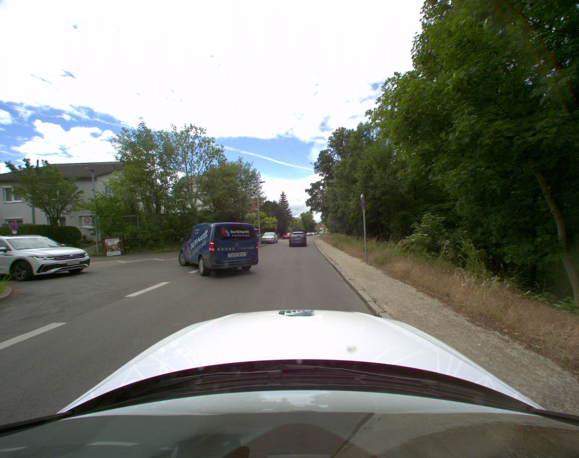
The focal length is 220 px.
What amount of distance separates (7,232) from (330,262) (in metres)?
23.2

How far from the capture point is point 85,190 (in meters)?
19.3

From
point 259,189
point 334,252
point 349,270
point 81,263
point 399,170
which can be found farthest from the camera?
point 259,189

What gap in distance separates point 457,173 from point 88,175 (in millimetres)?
26475

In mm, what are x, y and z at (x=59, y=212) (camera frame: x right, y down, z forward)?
(-18152, -1132, 16785)

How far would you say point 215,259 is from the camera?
694cm

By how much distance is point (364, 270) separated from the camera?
741 centimetres

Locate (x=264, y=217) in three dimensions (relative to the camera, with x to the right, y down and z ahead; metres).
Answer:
(-6.30, -2.18, 46.86)

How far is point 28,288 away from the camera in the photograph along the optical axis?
260 inches

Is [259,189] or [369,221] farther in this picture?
[259,189]

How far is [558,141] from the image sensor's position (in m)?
3.80

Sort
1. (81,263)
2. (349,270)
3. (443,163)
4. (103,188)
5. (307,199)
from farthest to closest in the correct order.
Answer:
1. (307,199)
2. (103,188)
3. (81,263)
4. (349,270)
5. (443,163)

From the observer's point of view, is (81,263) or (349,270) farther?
(81,263)

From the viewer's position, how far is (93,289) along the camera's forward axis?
613 centimetres

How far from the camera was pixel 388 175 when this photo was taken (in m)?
13.5

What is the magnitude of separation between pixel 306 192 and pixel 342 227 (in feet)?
132

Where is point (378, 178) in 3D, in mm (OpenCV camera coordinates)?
(5098, -2901, 12965)

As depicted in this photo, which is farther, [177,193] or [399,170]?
[177,193]

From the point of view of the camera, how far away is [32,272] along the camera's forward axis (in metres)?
7.66

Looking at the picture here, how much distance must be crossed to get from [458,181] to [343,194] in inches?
592

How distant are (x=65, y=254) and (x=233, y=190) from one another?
14.6 metres

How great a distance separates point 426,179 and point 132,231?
18334 millimetres

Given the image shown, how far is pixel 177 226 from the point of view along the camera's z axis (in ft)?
58.4
